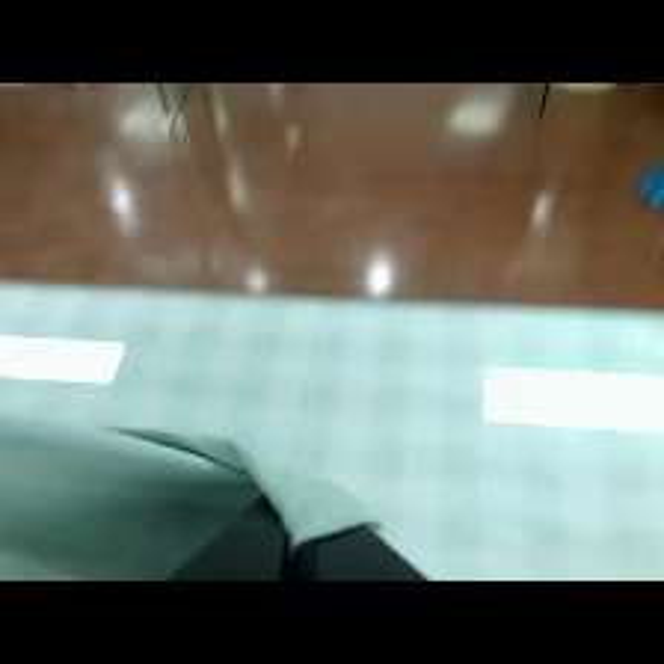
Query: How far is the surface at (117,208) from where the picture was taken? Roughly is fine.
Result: Depth: 97 cm.
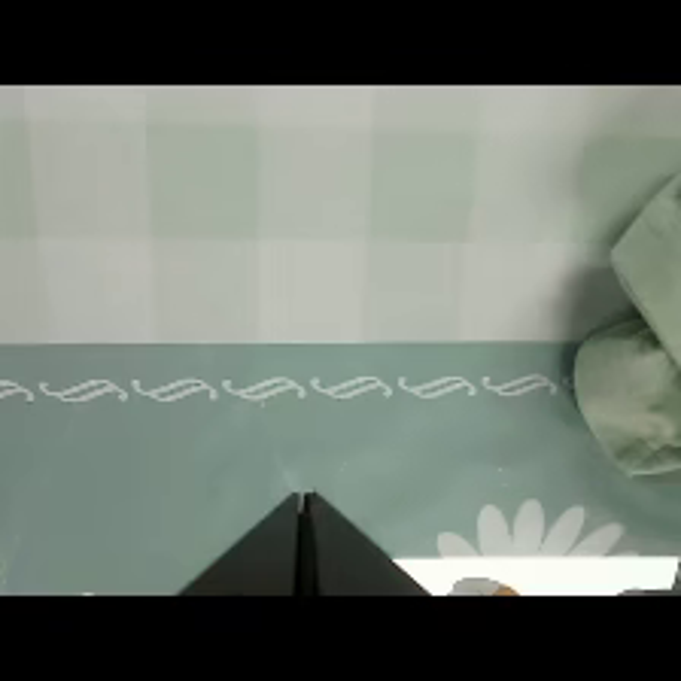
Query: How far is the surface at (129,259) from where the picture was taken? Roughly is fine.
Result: Depth: 27 cm.
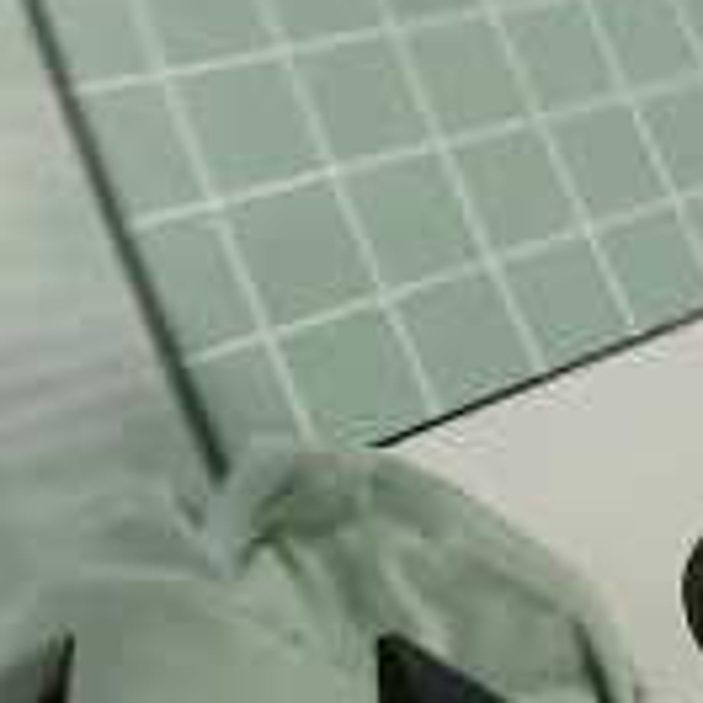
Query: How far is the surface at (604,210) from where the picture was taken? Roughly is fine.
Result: Depth: 52 cm.
